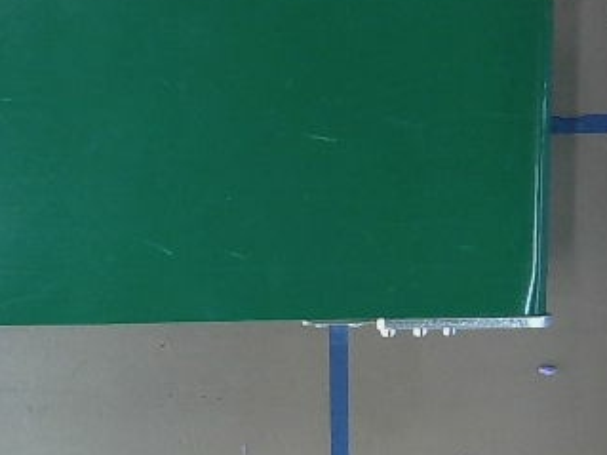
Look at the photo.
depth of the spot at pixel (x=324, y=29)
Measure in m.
~0.384 m
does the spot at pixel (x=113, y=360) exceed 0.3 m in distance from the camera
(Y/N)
Y
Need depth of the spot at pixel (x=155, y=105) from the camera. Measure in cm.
~38.2 cm
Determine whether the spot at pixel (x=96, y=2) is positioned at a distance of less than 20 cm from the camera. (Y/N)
N
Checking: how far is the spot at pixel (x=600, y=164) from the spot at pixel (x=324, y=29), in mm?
~179 mm
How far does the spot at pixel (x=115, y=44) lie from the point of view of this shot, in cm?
~37.8 cm
